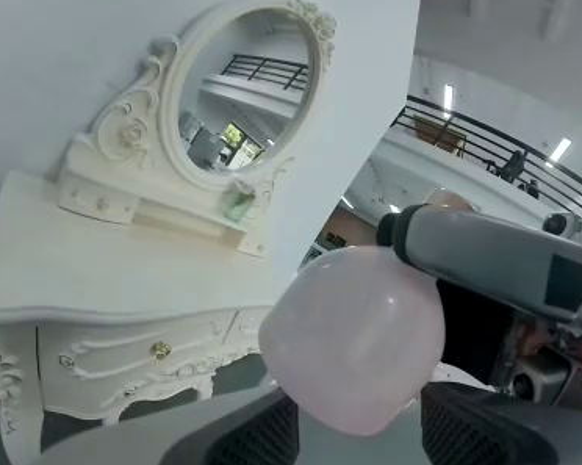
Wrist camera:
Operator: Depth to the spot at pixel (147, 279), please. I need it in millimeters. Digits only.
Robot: 589
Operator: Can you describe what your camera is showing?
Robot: My gripper is around a smooth pale pink object in front of an ornate cream dressing table with a mirror, in a large room with a railed upper level.
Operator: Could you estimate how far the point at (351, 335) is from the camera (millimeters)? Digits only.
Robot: 73
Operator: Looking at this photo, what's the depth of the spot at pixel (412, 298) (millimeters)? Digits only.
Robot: 75
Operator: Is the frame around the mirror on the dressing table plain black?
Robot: No, it's cream and ornately carved.
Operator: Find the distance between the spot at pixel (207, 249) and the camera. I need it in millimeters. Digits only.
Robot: 761
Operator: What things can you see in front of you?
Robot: I can see a cream dressing table with a mirror and drawers, a pale pink rounded object, dark gripper fingers, a robot arm and a balcony railing.
